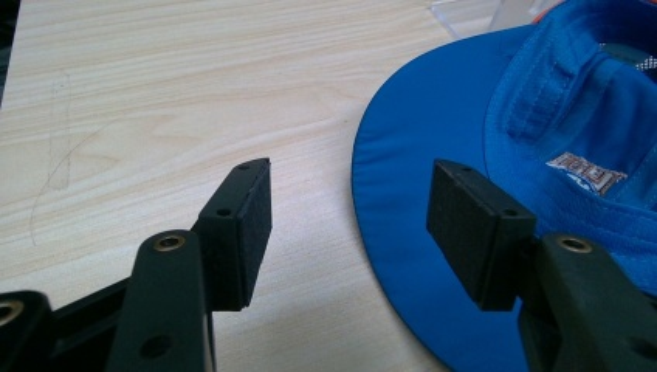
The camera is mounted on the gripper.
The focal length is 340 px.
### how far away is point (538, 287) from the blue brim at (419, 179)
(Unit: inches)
Around 3.4 inches.

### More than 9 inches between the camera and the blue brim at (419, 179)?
Nope.

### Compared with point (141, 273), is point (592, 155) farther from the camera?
Yep.

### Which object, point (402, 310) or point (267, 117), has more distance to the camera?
Point (267, 117).

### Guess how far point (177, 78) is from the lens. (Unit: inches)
Around 7.9 inches.

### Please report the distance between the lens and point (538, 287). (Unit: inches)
Around 2.8 inches.

